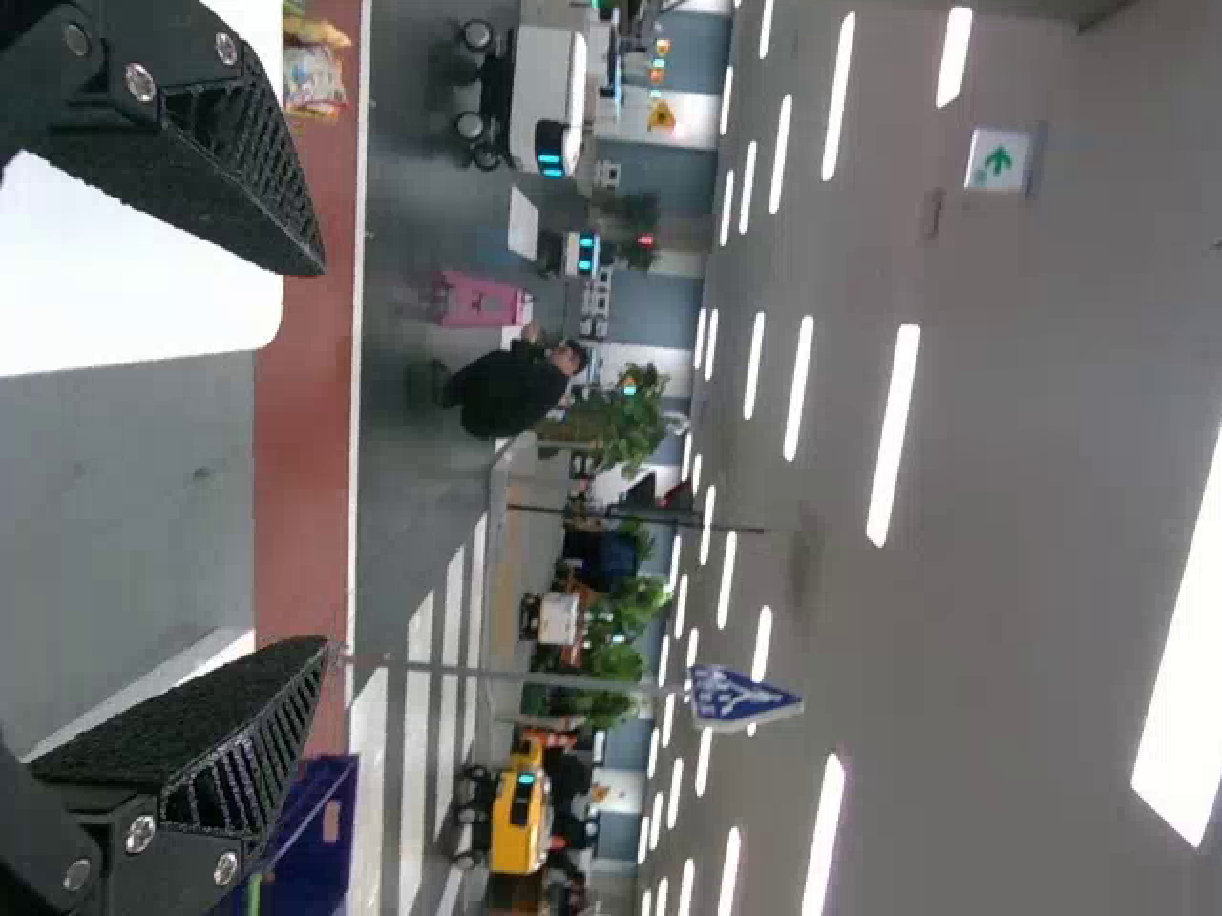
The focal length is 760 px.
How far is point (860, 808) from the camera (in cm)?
437.4
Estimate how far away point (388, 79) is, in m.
3.232
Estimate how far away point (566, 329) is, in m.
10.730
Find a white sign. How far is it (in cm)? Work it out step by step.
Location: (999, 161)
Opposite edges: (995, 192), (1002, 129)
Apparent span = √((1002 − 995)² + (192 − 129)²) = 63 px
True span ≈ 24.2 cm
Distance = focal length × true span / apparent span = 760 × 24.2 / 63 = 291.9 cm
